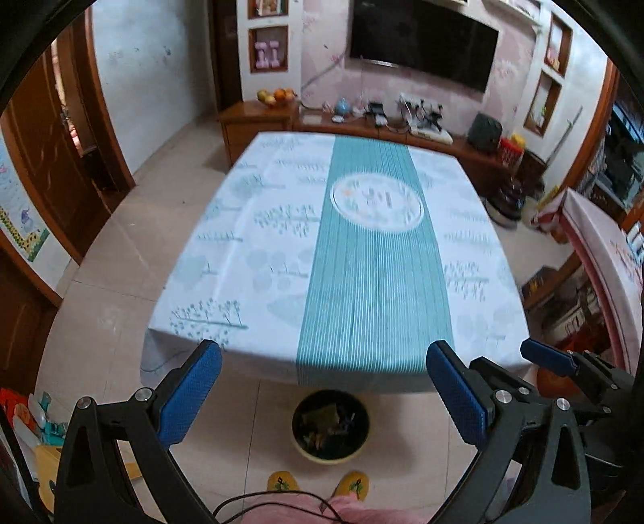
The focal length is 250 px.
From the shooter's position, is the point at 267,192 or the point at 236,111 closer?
the point at 267,192

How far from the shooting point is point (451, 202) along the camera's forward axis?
533 mm

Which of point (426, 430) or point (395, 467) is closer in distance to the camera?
point (395, 467)

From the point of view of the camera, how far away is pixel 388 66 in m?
1.325

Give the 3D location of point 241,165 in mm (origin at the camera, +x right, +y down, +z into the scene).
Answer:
(-207, -281, 584)

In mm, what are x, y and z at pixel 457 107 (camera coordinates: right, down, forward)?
(1132, -1378, 1477)

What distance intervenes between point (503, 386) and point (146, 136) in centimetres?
284.8

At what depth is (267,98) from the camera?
132.8cm

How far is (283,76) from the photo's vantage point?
1.405 metres

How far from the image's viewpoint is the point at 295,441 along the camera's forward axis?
57.5cm

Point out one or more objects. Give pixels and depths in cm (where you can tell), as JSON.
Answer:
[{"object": "white patterned tablecloth", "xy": [257, 225], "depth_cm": 45.4}, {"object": "striped teal runner", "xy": [362, 282], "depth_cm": 39.0}, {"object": "wall-mounted television", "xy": [423, 44]}, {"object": "tiled floor", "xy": [104, 290]}, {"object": "wooden sideboard", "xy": [257, 117], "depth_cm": 132.3}, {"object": "black cable", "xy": [261, 502]}]

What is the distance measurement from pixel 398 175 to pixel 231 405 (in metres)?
0.981

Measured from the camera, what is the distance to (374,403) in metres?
0.858

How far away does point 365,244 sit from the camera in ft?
1.432

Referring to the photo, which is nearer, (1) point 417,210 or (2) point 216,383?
(1) point 417,210

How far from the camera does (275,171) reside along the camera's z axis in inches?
22.28

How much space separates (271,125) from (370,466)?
1879 millimetres

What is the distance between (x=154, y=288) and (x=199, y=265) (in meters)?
1.010
